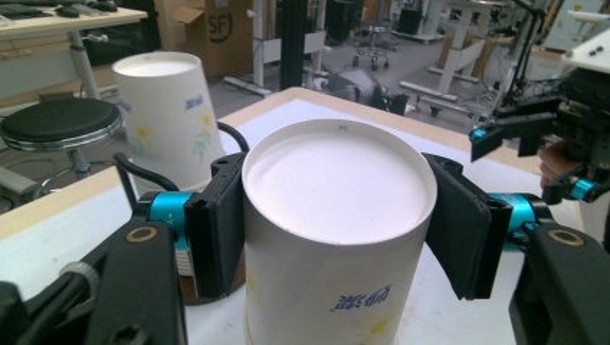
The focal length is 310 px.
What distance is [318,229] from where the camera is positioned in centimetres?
8.0

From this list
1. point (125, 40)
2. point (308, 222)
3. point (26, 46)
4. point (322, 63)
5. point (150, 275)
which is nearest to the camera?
point (150, 275)

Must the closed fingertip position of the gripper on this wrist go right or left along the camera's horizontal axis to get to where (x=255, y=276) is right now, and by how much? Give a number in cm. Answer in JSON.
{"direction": "left", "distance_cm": 2.5}

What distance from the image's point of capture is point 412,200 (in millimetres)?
89

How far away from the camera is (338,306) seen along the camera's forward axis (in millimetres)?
83

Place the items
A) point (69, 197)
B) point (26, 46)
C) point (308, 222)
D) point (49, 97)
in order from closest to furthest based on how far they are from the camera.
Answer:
1. point (308, 222)
2. point (69, 197)
3. point (26, 46)
4. point (49, 97)

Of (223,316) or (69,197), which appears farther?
(69,197)

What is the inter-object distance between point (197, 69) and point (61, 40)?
179.6cm

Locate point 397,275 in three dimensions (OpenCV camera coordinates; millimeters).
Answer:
(25, 28, 84)

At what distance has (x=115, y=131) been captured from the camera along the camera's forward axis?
102.0cm

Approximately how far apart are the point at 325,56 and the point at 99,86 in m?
2.221

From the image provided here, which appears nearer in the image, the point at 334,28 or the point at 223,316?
the point at 223,316

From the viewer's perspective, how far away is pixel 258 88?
2365 millimetres

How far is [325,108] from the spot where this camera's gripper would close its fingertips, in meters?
0.546

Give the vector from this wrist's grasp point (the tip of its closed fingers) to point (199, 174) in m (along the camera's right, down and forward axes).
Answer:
(-0.085, -0.004, 0.109)

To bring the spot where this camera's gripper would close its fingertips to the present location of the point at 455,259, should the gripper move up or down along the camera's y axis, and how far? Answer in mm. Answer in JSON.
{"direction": "down", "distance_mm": 17}

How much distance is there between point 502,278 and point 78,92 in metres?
2.521

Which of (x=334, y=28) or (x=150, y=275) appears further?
(x=334, y=28)

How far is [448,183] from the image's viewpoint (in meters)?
0.088

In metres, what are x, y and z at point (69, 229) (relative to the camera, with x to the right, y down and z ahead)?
(-0.246, 0.061, 0.324)

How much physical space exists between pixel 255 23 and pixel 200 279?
2277mm

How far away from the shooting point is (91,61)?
2149 mm

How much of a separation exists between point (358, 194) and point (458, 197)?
0.026 meters

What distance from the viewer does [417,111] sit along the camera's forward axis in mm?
2281

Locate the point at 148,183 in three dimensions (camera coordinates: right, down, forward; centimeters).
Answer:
(-10.8, 0.9, 21.6)

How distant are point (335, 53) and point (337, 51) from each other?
16.8cm

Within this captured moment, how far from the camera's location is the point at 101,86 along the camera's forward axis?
2260mm
